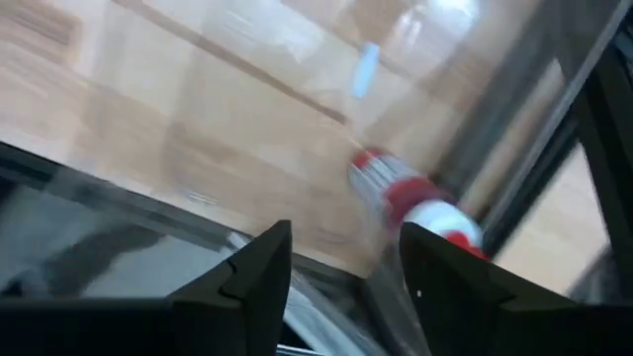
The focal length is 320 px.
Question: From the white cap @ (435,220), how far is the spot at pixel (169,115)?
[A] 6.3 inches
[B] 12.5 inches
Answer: A

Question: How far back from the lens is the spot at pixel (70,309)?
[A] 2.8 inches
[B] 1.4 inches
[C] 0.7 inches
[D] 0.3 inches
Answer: B

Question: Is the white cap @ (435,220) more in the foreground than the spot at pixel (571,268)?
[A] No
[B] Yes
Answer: B

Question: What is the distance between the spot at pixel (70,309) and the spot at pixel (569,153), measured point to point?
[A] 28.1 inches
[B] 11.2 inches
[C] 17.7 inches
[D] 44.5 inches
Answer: B

